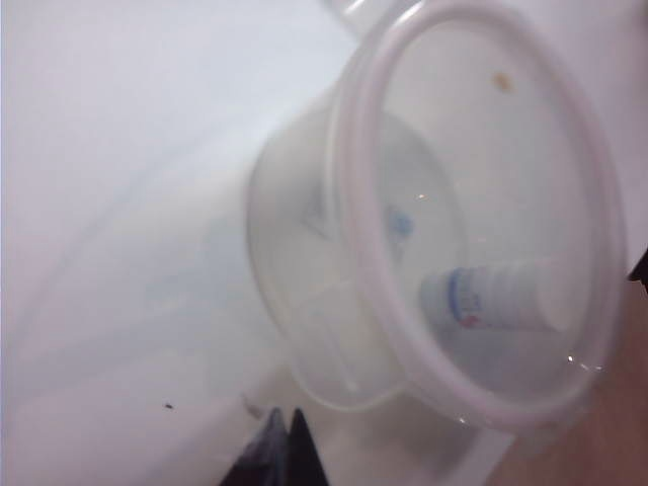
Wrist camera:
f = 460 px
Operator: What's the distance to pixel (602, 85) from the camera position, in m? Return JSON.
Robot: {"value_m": 0.432}
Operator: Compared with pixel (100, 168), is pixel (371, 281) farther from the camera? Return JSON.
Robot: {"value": false}
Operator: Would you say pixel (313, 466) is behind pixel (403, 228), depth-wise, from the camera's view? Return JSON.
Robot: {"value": false}
